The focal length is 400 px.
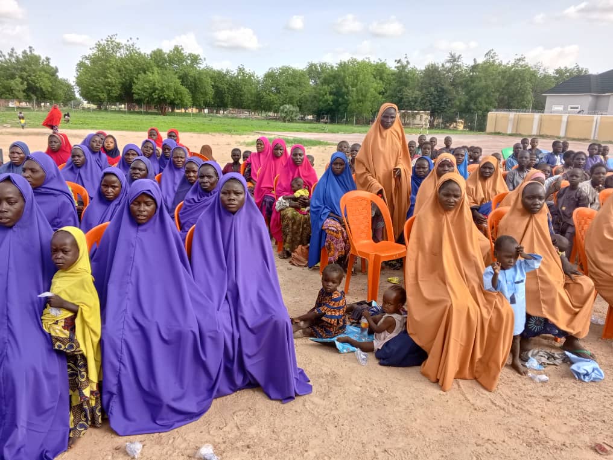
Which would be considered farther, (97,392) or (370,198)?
(370,198)

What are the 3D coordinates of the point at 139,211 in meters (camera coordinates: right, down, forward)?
(-1.15, -0.13, 2.77)

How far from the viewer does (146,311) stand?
273 cm

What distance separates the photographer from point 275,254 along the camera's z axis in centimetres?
676

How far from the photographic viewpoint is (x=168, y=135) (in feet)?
29.5

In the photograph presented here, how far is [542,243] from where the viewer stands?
3770mm

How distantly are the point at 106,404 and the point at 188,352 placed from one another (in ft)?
1.92

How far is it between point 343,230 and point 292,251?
132 centimetres

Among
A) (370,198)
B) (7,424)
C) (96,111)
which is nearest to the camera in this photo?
(7,424)

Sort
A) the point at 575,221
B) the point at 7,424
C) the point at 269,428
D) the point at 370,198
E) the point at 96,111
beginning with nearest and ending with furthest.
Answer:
the point at 7,424
the point at 269,428
the point at 575,221
the point at 370,198
the point at 96,111

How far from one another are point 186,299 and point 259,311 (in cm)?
58

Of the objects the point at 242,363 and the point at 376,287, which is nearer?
the point at 242,363

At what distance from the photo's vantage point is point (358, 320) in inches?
164

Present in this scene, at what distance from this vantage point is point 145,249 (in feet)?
9.21

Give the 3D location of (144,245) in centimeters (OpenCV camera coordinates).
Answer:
(-114, 11, 281)

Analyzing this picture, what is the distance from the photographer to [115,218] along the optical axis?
2879mm

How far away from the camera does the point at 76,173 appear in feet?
19.6

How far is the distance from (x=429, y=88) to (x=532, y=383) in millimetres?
53202

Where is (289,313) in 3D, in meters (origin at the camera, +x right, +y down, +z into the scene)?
(-0.19, 0.94, 4.51)

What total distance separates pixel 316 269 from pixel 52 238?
159 inches

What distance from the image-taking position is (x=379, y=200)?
550 centimetres

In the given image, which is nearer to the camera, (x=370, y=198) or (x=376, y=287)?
(x=376, y=287)

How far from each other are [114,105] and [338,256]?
72.8 m
